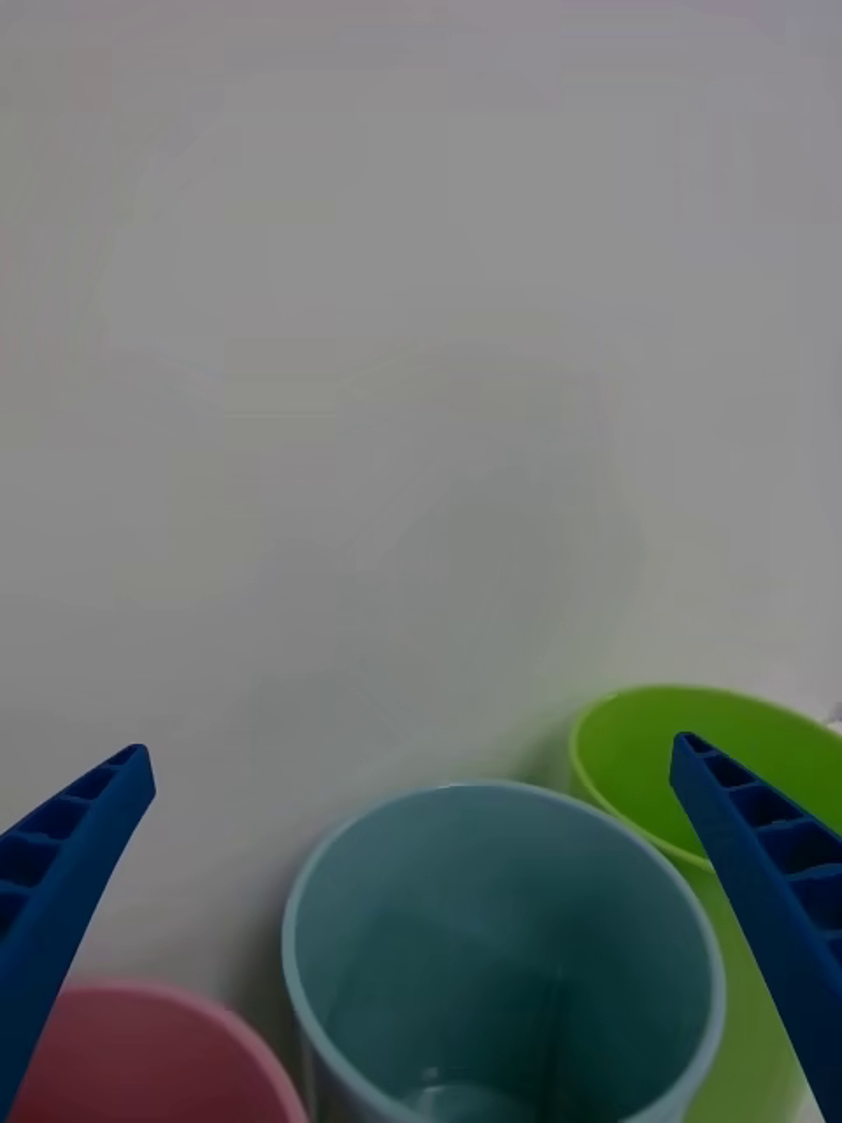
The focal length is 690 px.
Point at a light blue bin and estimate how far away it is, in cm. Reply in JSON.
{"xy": [507, 957], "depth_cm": 35.1}
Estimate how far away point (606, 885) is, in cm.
31.6
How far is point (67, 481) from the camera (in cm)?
20.7
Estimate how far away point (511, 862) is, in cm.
34.1
